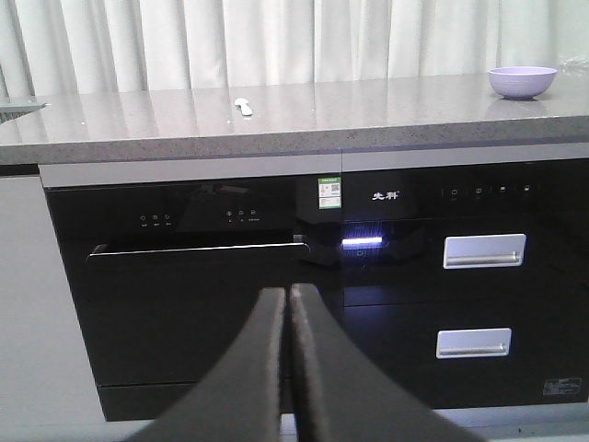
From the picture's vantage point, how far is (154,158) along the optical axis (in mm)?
873

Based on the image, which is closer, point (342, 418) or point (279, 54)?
point (342, 418)

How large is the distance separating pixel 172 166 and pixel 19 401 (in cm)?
71.1

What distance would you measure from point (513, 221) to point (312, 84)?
2.361ft

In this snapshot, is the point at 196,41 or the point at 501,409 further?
the point at 196,41

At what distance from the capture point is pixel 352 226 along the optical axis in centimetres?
93.4

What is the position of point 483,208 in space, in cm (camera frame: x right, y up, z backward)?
(40.0, -1.4, -92.1)

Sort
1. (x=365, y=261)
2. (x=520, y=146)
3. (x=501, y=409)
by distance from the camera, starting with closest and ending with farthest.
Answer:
(x=520, y=146), (x=365, y=261), (x=501, y=409)

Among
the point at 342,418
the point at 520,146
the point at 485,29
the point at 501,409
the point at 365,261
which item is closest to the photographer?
the point at 342,418

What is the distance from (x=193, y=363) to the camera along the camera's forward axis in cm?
105.8

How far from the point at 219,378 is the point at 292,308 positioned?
3.3cm

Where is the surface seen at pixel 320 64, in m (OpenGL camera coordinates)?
(0.113, 0.421, -1.410)

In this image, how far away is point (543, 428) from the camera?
1.115m

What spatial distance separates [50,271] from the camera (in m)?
0.957

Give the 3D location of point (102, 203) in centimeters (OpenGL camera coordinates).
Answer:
(-35.9, -0.5, -91.0)

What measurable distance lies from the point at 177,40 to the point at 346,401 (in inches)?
57.67

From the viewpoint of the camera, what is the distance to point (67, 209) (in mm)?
912

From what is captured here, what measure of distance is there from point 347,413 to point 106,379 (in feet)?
3.787

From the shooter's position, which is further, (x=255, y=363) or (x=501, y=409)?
(x=501, y=409)

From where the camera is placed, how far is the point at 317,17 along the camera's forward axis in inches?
53.47

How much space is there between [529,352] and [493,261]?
0.851 feet

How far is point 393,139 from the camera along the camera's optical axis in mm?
850

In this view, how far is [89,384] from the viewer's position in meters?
1.073
